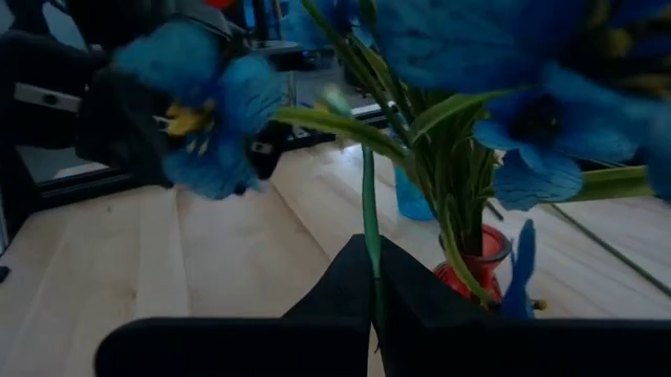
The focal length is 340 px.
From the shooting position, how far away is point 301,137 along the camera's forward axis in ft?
2.072

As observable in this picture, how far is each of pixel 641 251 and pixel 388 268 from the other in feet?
1.216

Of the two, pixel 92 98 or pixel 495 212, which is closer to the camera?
pixel 92 98

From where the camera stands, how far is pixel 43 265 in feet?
1.233

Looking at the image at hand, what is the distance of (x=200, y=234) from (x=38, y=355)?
0.175 metres

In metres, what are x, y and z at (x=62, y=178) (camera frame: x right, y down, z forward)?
(-0.438, -0.019, 0.535)

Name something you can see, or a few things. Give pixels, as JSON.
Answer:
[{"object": "thin green stem", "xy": [369, 214]}]

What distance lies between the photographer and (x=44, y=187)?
0.508 metres

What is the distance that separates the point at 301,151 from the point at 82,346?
42.4 cm

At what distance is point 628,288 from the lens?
28.6 centimetres

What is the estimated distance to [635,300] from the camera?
0.274 meters

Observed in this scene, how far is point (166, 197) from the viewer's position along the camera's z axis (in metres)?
0.500

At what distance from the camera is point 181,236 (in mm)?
408

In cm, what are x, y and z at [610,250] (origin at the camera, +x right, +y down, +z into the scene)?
(26.4, 5.9, 32.9)

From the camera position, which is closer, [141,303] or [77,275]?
[141,303]

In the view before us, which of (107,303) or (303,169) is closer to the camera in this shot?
(107,303)

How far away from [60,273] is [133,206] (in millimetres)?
138

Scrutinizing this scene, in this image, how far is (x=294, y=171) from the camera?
0.546m
